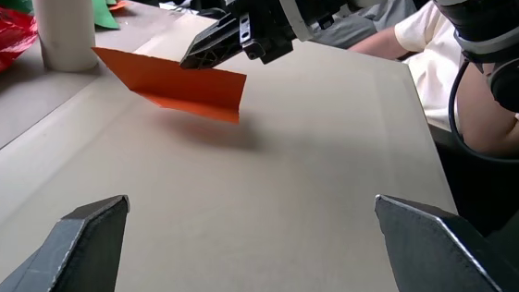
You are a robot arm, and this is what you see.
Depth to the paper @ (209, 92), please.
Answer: about 14.4 in
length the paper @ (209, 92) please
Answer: about 5.1 in
